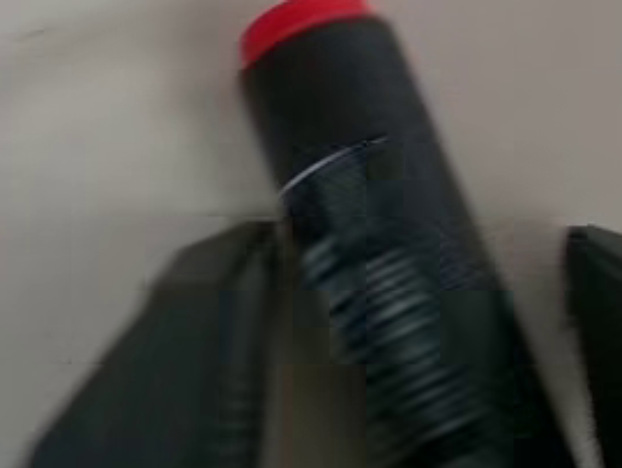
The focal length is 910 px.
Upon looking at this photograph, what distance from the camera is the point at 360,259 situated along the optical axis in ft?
0.305

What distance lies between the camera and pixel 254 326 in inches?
3.42

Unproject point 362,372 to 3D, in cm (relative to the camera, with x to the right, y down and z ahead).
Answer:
(0.5, 1.4, 9.2)

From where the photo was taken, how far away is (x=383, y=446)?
91mm

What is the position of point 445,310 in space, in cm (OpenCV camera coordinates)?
(1.3, 0.7, 8.9)

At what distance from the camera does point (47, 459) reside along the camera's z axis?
6.9cm

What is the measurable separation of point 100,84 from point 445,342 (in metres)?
0.051

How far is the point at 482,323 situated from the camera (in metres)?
0.089

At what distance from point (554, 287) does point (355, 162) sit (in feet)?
0.085

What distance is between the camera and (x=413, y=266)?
3.59 inches

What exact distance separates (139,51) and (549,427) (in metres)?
0.063

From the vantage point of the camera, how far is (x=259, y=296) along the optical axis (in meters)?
0.091

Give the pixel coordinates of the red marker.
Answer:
(404, 321)

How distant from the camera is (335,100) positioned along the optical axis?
9.0 cm
